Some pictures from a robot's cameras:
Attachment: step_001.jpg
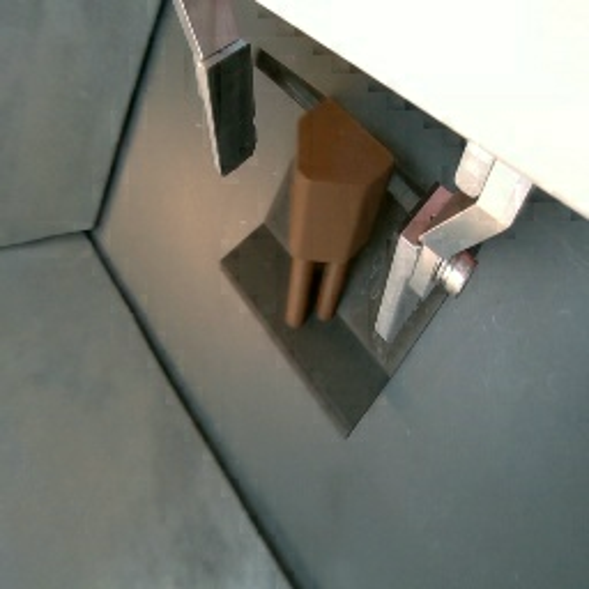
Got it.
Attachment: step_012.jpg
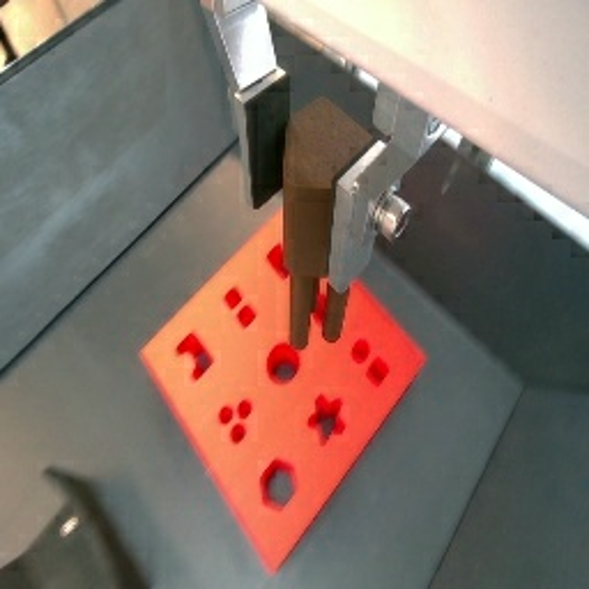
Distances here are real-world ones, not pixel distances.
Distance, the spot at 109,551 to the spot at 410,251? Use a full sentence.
As the crow flies, the spot at 109,551 to the spot at 410,251 is 424mm.
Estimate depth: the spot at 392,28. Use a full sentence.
The picture puts the spot at 392,28 at a depth of 70mm.
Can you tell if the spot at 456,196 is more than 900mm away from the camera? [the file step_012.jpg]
no
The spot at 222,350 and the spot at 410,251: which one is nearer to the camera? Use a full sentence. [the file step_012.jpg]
Out of the spot at 222,350 and the spot at 410,251, closest to the camera is the spot at 222,350.
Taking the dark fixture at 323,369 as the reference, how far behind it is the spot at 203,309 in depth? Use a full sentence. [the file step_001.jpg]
Taking the dark fixture at 323,369 as the reference, the spot at 203,309 is farther away by 89mm.
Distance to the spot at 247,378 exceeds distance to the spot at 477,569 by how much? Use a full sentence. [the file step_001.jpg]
Measured from the camera, the spot at 247,378 sits behind the spot at 477,569 by 80mm.
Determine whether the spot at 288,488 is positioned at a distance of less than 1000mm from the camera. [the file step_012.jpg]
yes
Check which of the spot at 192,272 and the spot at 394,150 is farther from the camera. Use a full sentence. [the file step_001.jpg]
As for the spot at 192,272 and the spot at 394,150, the farther away is the spot at 192,272.
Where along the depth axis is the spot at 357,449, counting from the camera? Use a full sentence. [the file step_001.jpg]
The z-distance from the camera to the spot at 357,449 is 244mm.
